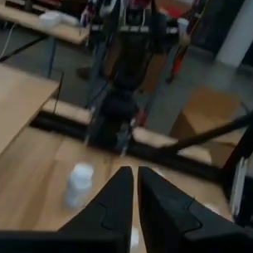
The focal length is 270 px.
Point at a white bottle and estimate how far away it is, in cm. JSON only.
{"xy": [79, 184], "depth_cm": 52.1}
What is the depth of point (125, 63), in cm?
60.9
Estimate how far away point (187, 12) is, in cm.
296.0
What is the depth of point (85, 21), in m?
2.518
